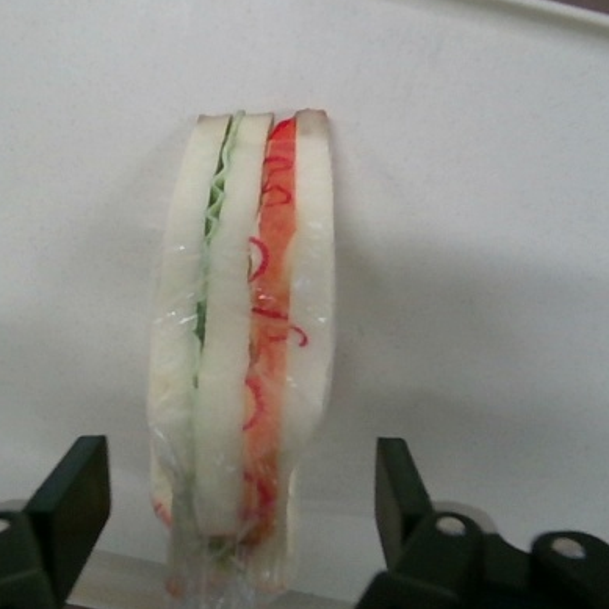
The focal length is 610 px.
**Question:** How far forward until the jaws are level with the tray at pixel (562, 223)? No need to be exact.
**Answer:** Approximately 68mm.

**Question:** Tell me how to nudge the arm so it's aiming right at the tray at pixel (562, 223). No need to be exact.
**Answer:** Translate 112mm right and 57mm up.

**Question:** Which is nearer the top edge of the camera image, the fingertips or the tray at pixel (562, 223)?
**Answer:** The tray at pixel (562, 223) is closer to the top edge than the fingertips.

